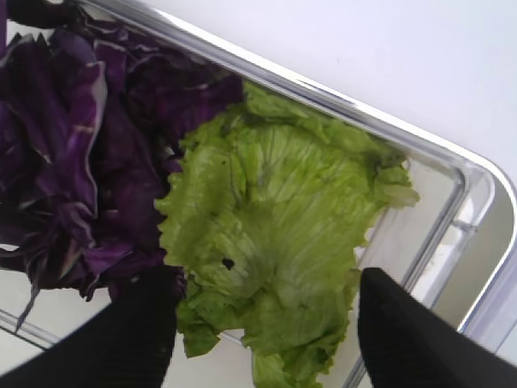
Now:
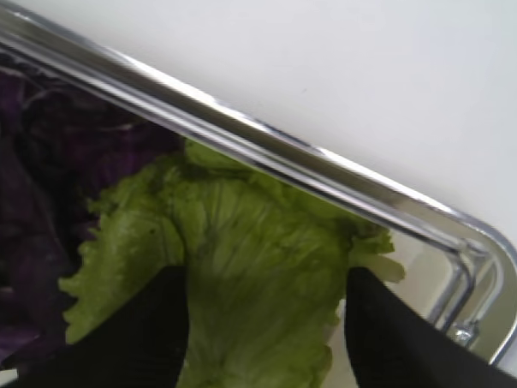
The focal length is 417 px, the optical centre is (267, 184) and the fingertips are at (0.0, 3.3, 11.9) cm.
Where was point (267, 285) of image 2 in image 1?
[310, 207]
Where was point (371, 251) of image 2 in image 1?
[392, 181]
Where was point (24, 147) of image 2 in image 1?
[126, 103]
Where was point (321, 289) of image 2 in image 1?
[353, 210]
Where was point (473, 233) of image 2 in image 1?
[473, 160]
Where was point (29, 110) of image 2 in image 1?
[134, 73]
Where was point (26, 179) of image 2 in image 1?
[129, 125]
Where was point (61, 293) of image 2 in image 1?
[155, 211]
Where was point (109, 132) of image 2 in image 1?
[190, 91]
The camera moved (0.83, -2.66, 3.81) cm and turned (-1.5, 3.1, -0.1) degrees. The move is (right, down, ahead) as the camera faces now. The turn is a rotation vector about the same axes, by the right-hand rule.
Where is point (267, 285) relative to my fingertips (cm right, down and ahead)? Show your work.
Same point in image 1: (310, 207)
Lens distortion: small
Without the rotation = (310, 207) rotated by (1.5, -3.1, 0.1) degrees = (287, 196)
Disparity in y = 196 - 285 = -89 px
Pixels from centre = 196 - 184 = 12 px
Depth = (focal length * move down - pixels from centre * move ahead) / disparity = (417 * (-2.66) - 12 * 3.81) / (-89) = (-1109.22 - 45.72) / (-89) = -1154.94 / (-89) = 13.0 cm
Right of the camera = (x - centre x) * depth / focal length = (267 - 267) * 13.0 / 417 = 0.0 cm
Down from the camera = (y - centre y) * depth / focal length = (285 - 184) * 13.0 / 417 = 3.1 cm
Offset = (right, down, depth) - fingertips = (0.0, 3.1, 13.0) - (0.0, 3.3, 11.9) = (0.0, -0.2, 1.1) cm
Between the fingers? maybe
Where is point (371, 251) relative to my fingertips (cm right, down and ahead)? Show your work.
Same point in image 1: (392, 181)
Lens distortion: small
Without the rotation = (392, 181) rotated by (1.5, -3.1, 0.1) degrees = (368, 170)
Disparity in y = 170 - 251 = -81 px
Pixels from centre = 170 - 184 = -14 px
Depth = (focal length * move down - pixels from centre * move ahead) / disparity = (417 * (-2.66) - (-14) * 3.81) / (-81) = (-1109.22 - (-53.34)) / (-81) = -1055.88 / (-81) = 13.0 cm
Right of the camera = (x - centre x) * depth / focal length = (371 - 267) * 13.0 / 417 = 3.2 cm
Down from the camera = (y - centre y) * depth / focal length = (251 - 184) * 13.0 / 417 = 2.1 cm
Offset = (right, down, depth) - fingertips = (3.2, 2.1, 13.0) - (0.0, 3.3, 11.9) = (3.2, -1.2, 1.1) cm
Between the fingers? no
